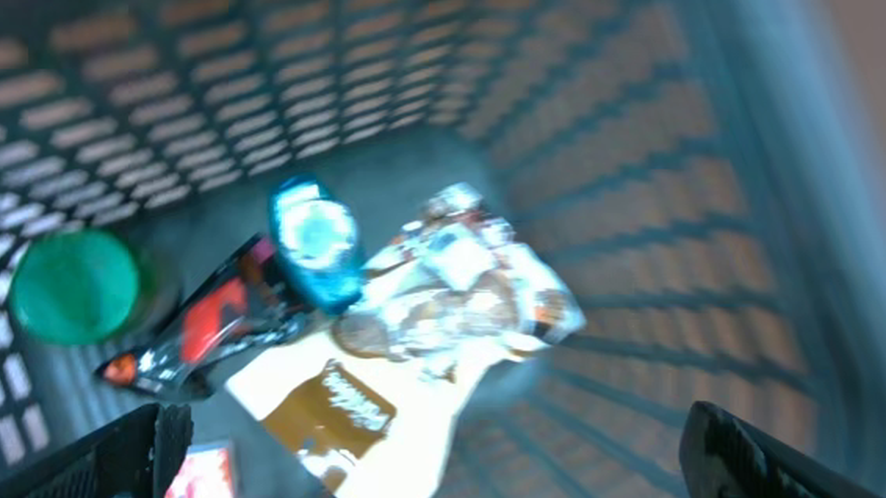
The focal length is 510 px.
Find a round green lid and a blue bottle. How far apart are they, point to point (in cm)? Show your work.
Round green lid: at (75, 282), depth ≈ 28.5 cm
Blue bottle: at (315, 232), depth ≈ 27.1 cm
Difference in the image plane ≈ 14.3 cm
Depth difference = 28.5 − 27.1 = 1.4 cm
Straight-line distance = √(difference in the image plane² + depth difference²) = √(14.3² + 1.4²) = 14.4 cm
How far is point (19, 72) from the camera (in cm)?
19.1
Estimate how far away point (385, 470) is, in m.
0.324
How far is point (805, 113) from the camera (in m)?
0.178
